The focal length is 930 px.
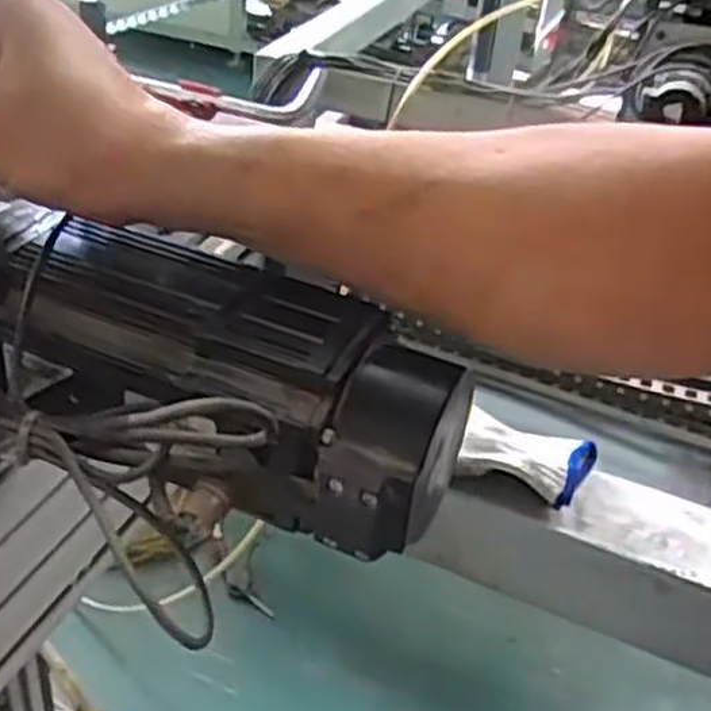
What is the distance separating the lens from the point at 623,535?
675 millimetres

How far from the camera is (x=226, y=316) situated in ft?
1.133

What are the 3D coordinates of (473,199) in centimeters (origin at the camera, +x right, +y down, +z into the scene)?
(4.1, -5.5, 32.8)

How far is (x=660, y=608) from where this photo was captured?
66.5cm

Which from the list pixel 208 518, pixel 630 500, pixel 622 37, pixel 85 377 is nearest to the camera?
pixel 208 518

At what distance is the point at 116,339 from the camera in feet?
1.142

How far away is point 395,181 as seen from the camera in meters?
0.330

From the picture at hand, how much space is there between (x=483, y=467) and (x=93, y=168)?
427 mm

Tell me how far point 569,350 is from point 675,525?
1.285 ft

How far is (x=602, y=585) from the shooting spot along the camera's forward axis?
67.3 cm

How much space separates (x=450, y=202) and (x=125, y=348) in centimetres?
13.2

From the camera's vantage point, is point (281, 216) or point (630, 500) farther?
point (630, 500)

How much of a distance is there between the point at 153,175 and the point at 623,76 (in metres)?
1.303

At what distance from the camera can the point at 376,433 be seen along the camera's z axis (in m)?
0.331

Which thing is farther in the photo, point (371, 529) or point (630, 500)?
point (630, 500)

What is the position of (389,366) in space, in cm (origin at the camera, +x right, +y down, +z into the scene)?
(1.2, 0.4, 34.7)

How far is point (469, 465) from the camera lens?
685 millimetres

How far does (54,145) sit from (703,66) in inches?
50.30

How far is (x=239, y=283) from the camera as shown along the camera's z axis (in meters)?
0.365

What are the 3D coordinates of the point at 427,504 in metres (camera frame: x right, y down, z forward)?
(0.026, 0.055, 0.351)

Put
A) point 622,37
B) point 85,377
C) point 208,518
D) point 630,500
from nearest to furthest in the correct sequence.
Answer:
point 208,518 < point 85,377 < point 630,500 < point 622,37

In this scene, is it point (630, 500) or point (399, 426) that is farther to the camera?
point (630, 500)

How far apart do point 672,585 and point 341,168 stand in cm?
44.7
